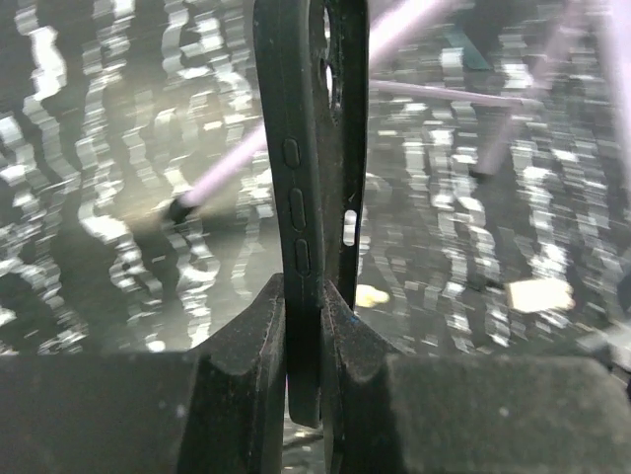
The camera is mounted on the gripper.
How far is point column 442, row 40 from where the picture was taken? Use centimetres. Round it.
46 cm
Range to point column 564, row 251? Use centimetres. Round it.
52 cm
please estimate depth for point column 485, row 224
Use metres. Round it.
0.46 m
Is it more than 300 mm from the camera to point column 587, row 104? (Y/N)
Y
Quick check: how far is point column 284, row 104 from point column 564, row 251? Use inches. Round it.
23 in
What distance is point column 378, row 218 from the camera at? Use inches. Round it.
16 in
